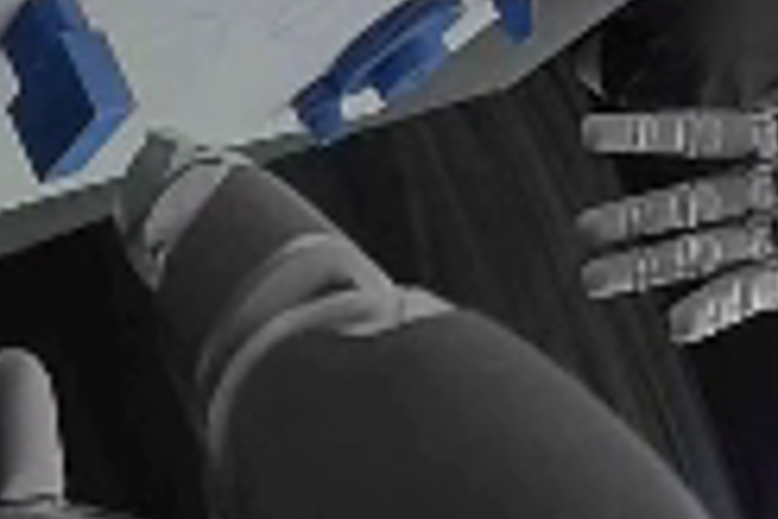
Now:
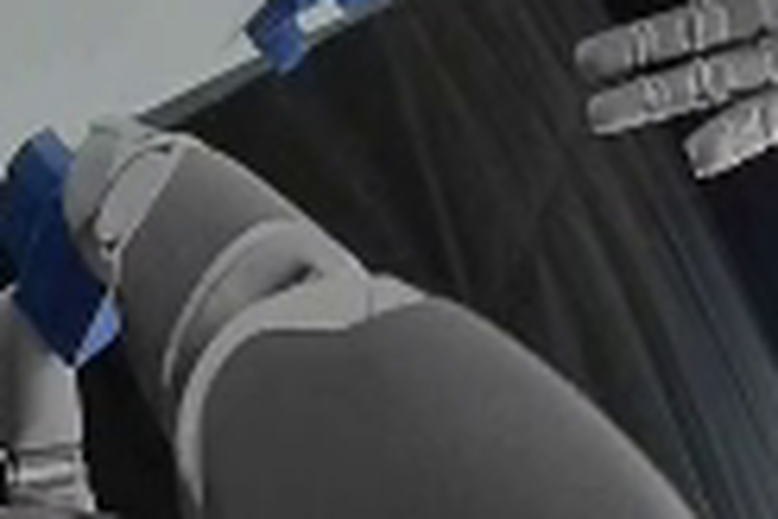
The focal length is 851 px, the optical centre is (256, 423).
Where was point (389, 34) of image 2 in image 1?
[411, 153]
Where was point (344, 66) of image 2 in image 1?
[369, 170]
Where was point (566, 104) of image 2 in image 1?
[566, 256]
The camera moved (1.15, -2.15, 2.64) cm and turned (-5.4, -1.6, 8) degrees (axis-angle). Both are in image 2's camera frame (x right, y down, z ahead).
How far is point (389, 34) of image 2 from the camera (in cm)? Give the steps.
Match in image 1: (411, 153)
Lens distortion: too large to triangulate
Depth by eye ≈ 117.9 cm
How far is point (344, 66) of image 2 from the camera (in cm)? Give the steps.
Match in image 1: (369, 170)
Lens distortion: too large to triangulate
Depth by eye ≈ 103.9 cm
